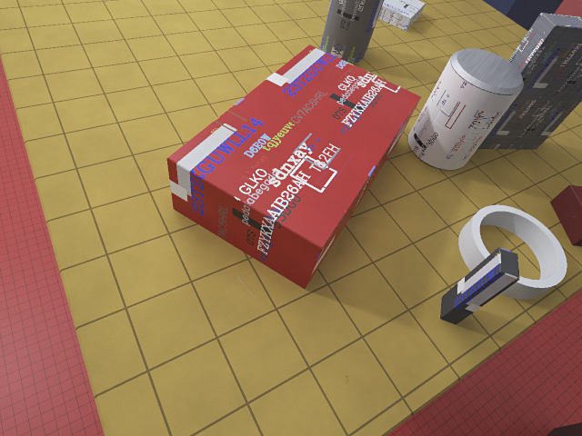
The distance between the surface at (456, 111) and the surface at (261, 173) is 21.5 cm.
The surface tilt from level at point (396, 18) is 90 deg.
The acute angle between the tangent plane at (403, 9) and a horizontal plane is 2 deg.
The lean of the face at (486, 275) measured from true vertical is 0 deg.
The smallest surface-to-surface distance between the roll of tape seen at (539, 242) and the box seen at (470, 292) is 3.9 cm.
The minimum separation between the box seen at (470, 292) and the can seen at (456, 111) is 16.2 cm.
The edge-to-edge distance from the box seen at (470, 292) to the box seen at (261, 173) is 10.4 cm.
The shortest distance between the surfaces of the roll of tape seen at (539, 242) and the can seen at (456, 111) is 6.6 cm.
